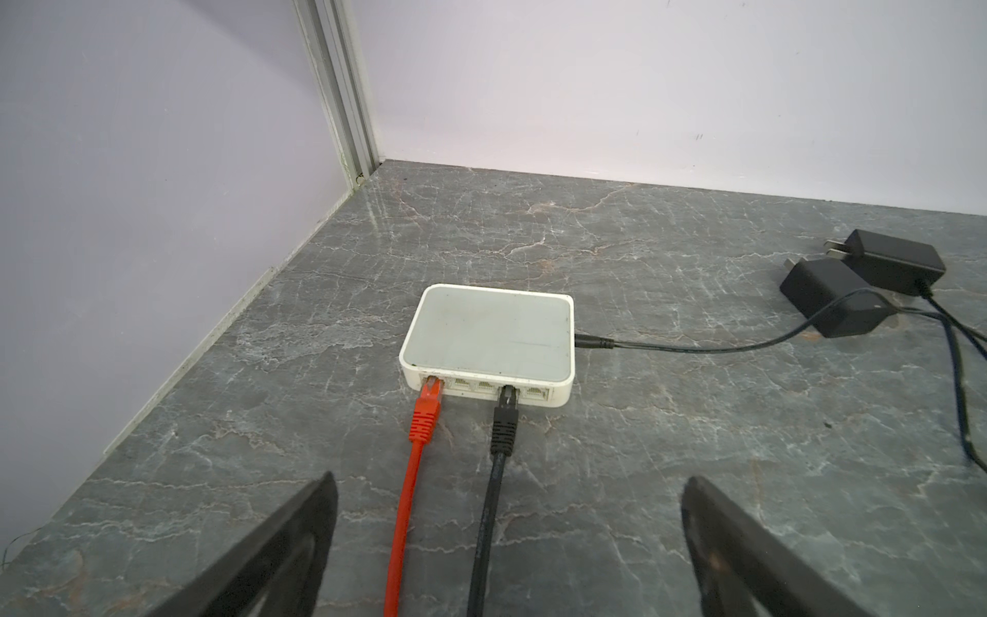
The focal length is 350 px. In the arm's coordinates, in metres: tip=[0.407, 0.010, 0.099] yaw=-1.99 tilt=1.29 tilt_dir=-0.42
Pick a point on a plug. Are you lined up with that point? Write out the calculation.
Plug: at (899, 264)
Spot straight below the gripper: (497, 582)
Error right in the picture ~ 0.300 m
Error up in the picture ~ 0.169 m
Picture right, in the arm's axes = (cos(yaw), sin(yaw)) = (cos(-1.99), sin(-1.99)) = (-0.407, -0.913)
Picture up, in the arm's axes = (-sin(yaw), cos(yaw)) = (0.913, -0.407)
Move = error right * picture right + error up * picture up = 0.300 * (-0.407, -0.913) + 0.169 * (0.913, -0.407) = (0.032, -0.343) m
Goal = tip + move = (0.407, 0.010) + (0.032, -0.343) = (0.439, -0.333) m
Length of the move = sqrt(0.032**2 + (-0.343)**2) = 0.344 m
Lined up (within 0.02 m)? 0.344 >= 0.02, so no
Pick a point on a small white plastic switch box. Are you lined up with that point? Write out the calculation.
Small white plastic switch box: at (488, 339)
Spot straight below the gripper: (497, 582)
Error right in the picture ~ -0.004 m
Error up in the picture ~ 0.110 m
Picture right, in the arm's axes = (cos(yaw), sin(yaw)) = (cos(-1.99), sin(-1.99)) = (-0.407, -0.913)
Picture up, in the arm's axes = (-sin(yaw), cos(yaw)) = (0.913, -0.407)
Move = error right * picture right + error up * picture up = -0.004 * (-0.407, -0.913) + 0.110 * (0.913, -0.407) = (0.102, -0.041) m
Goal = tip + move = (0.407, 0.010) + (0.102, -0.041) = (0.509, -0.031) m
Length of the move = sqrt(0.102**2 + (-0.041)**2) = 0.110 m
Lined up (within 0.02 m)? 0.110 >= 0.02, so no
